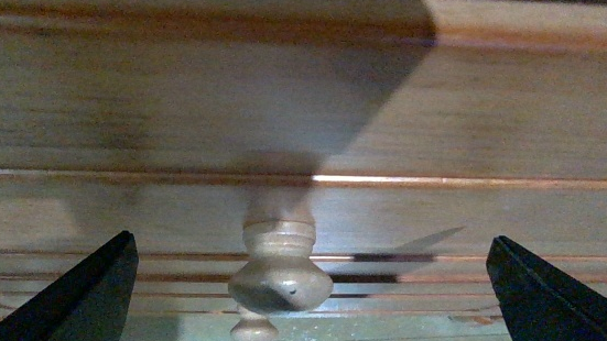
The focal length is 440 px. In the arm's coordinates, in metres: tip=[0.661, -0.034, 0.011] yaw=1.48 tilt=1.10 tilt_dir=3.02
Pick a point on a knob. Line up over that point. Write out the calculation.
Knob: pixel (281, 271)
Going straight down, the gripper lands at: (310, 251)
Offset right in the picture ≈ -0.008 m
Offset up in the picture ≈ -0.006 m
Picture right, in the arm's axes = (cos(yaw), sin(yaw)) = (cos(1.48), sin(1.48)) = (0.091, 0.996)
Picture up, in the arm's axes = (-sin(yaw), cos(yaw)) = (-0.996, 0.091)
Move = offset right × picture right + offset up × picture up = -0.008 × (0.091, 0.996) + (-0.006) × (-0.996, 0.091) = (0.005, -0.009) m
Goal = tip + move = (0.661, -0.034) + (0.005, -0.009) = (0.666, -0.043) m
Distance to move = √(0.005² + (-0.009)²) = 0.010 m
Lined up before the move (within 0.02 m)? 0.010 < 0.02, so yes
